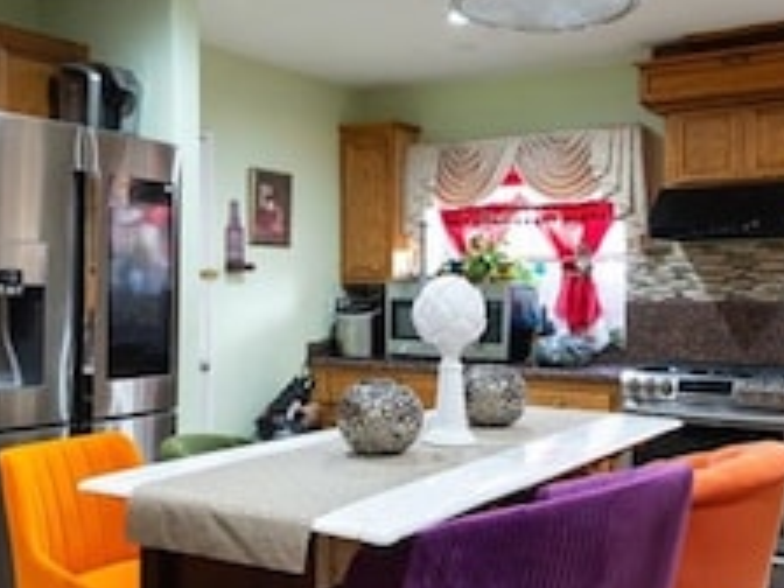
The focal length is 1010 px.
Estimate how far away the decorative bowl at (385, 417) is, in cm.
219.7
